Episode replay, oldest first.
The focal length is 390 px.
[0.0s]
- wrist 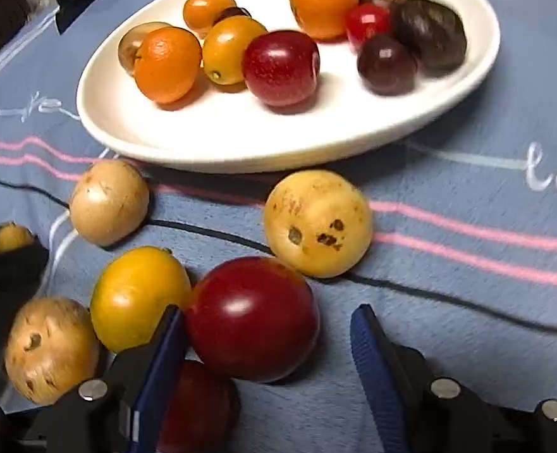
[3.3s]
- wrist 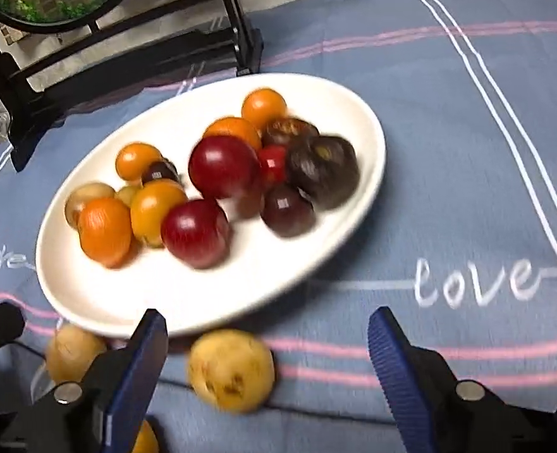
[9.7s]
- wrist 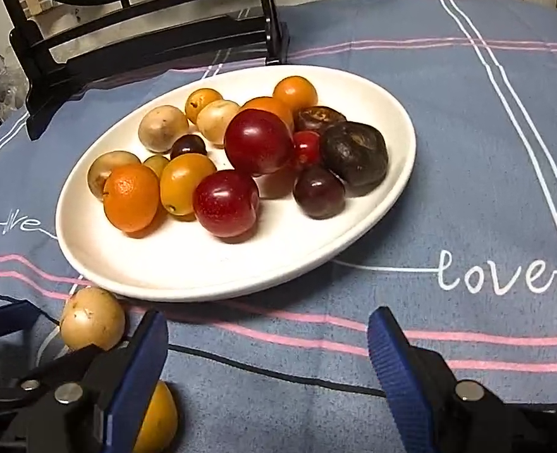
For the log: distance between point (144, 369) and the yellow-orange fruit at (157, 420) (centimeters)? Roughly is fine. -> 7cm
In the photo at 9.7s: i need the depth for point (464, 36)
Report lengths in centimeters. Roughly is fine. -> 35cm
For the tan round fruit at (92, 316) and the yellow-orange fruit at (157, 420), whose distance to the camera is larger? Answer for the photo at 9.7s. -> The tan round fruit
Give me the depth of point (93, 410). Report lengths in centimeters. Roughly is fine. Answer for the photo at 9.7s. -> 7cm
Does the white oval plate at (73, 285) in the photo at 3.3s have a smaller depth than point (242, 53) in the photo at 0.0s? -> No
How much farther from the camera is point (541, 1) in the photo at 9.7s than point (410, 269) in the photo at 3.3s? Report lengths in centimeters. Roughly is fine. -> 54cm
